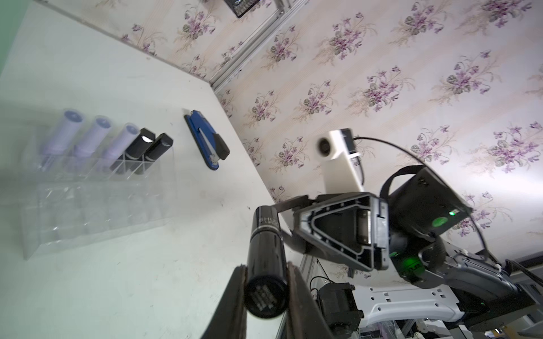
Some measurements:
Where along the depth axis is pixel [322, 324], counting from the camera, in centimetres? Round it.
~6 centimetres
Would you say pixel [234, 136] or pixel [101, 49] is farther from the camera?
pixel [234, 136]
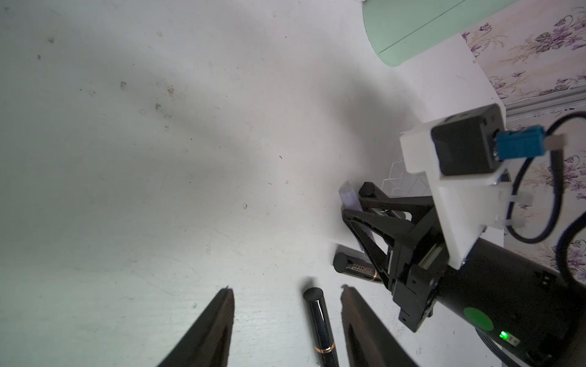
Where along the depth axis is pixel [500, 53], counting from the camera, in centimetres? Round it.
~53 centimetres
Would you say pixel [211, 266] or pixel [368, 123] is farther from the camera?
pixel [368, 123]
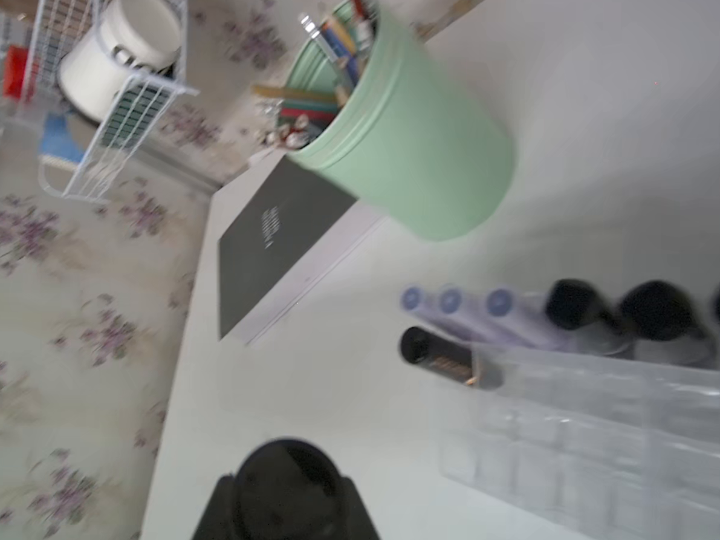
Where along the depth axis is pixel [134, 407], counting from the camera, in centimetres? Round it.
~64 centimetres
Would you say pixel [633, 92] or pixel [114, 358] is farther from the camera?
pixel [114, 358]
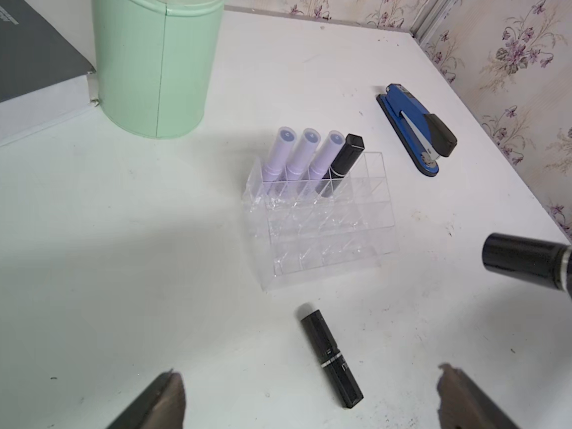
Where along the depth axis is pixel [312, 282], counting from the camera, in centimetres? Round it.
~34 centimetres
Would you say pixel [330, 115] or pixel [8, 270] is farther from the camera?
pixel [330, 115]
